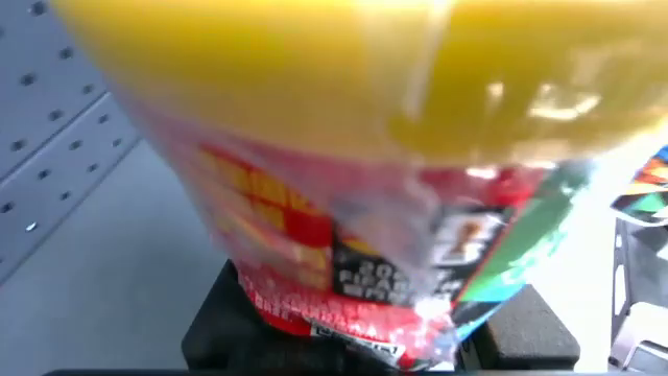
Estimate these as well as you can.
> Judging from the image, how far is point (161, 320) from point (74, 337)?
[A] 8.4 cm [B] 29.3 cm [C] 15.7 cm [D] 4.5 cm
[D]
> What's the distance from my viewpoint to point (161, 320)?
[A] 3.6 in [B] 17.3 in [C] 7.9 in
[C]
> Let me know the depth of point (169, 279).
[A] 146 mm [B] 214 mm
[B]
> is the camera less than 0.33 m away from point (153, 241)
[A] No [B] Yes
[B]
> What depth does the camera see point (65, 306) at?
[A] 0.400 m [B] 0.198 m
[B]
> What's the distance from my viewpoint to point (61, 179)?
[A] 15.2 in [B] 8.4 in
[B]
